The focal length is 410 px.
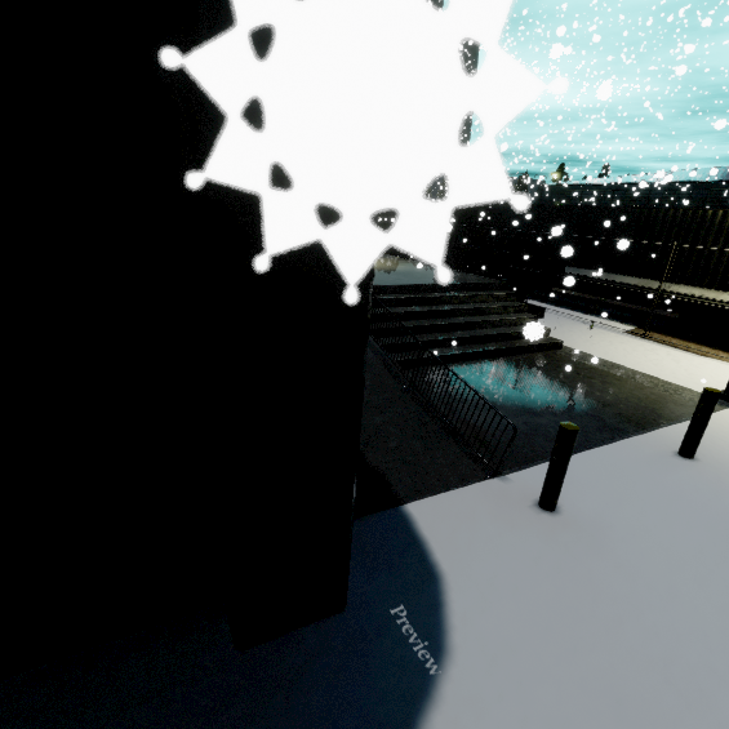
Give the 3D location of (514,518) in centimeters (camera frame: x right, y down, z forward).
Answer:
(180, 185, 501)

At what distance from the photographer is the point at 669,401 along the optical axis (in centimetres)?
907

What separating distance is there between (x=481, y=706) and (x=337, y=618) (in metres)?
1.26

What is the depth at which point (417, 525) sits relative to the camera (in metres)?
4.75

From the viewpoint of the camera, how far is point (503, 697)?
3.12 metres

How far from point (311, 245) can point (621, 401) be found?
345 inches

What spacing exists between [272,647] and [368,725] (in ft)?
3.01

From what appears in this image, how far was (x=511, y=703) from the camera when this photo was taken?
3.07m

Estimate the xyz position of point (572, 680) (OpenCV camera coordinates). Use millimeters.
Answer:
(1634, 2488, 3272)

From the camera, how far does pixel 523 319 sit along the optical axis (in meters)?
12.6

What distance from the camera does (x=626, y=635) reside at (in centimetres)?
369

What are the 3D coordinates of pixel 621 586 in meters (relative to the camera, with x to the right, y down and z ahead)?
(2.57, 2.23, 4.19)

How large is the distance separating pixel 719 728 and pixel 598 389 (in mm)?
7262

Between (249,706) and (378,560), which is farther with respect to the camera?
(378,560)

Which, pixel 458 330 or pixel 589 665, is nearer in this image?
pixel 589 665

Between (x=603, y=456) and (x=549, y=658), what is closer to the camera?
(x=549, y=658)

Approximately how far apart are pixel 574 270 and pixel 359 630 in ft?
57.6

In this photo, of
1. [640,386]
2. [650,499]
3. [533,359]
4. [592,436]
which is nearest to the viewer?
[650,499]

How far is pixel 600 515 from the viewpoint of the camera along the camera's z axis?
5.21 meters

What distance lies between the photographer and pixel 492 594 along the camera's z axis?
13.0 feet

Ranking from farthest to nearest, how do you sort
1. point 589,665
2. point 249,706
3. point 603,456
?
point 603,456 > point 589,665 > point 249,706

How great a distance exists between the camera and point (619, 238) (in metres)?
15.9

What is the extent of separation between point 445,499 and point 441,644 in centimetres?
194
